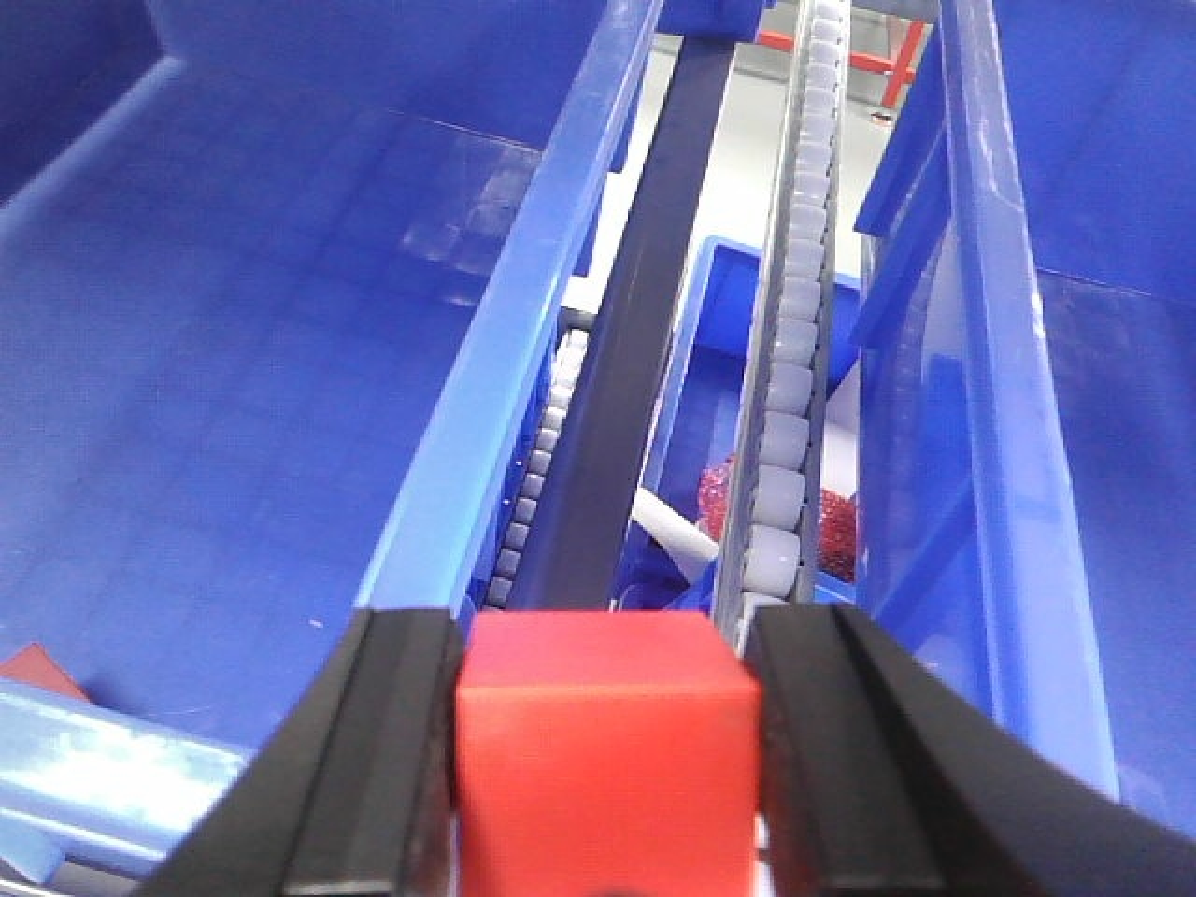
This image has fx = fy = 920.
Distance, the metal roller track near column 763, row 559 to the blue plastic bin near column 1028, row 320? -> 7.2 inches
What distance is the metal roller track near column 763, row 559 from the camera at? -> 16.6 inches
